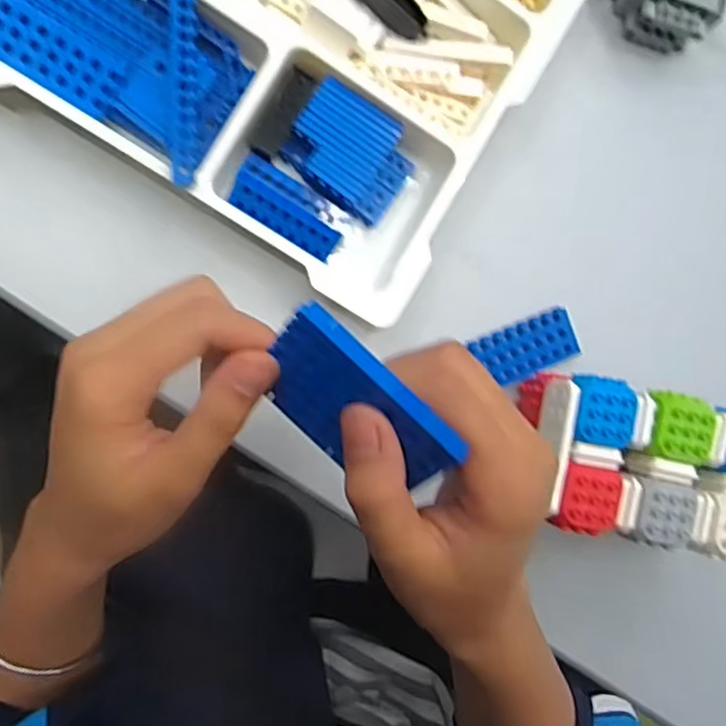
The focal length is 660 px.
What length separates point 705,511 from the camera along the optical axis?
33.7cm

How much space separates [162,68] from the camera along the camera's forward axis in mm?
329

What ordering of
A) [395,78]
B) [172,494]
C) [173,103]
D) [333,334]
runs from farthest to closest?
[395,78]
[173,103]
[172,494]
[333,334]

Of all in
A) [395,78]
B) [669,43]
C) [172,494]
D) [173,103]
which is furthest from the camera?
[669,43]

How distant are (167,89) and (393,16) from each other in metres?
0.127

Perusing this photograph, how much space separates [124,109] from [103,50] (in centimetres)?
3.4

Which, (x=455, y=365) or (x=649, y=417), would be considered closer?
(x=455, y=365)

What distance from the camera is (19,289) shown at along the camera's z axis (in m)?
0.339

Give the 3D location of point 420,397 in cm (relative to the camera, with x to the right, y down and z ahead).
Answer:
(1.8, 1.1, 21.3)

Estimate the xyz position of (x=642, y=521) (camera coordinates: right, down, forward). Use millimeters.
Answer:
(136, 78, 328)

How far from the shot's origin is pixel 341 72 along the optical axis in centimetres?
34.3

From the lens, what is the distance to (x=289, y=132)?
0.350 metres

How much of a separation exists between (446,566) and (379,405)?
0.063m

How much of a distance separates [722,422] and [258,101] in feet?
0.920

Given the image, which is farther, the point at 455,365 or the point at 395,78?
the point at 395,78

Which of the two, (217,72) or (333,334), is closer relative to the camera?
(333,334)

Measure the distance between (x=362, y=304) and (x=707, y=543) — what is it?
21.1cm

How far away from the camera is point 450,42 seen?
0.363 metres

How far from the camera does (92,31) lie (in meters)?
0.332

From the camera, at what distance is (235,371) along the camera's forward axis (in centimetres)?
22.4

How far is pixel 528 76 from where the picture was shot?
1.189 feet

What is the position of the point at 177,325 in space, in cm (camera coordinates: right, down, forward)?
(-6.5, -1.3, 23.0)
